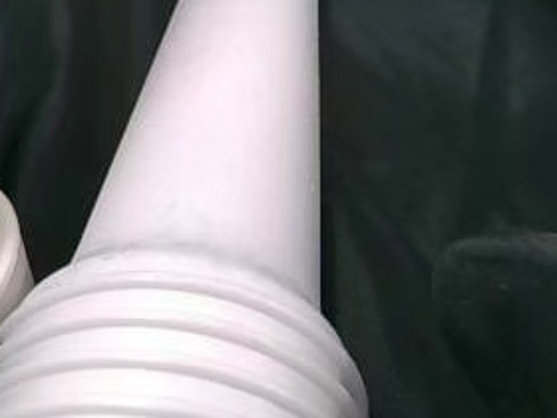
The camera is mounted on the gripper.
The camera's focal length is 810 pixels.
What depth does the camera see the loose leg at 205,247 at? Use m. 0.104
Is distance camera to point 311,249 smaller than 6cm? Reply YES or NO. NO
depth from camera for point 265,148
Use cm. 13.6
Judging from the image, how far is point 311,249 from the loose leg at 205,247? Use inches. 1.0
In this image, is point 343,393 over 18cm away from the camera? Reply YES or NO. NO
